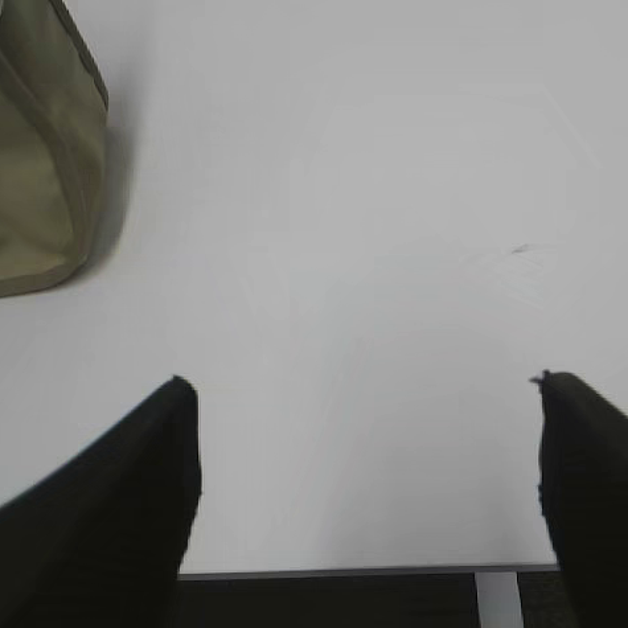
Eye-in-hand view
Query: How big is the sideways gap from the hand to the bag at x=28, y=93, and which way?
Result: 165 mm to the left
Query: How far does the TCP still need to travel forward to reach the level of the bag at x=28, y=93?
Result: 241 mm
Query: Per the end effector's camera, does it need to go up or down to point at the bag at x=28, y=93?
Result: Up
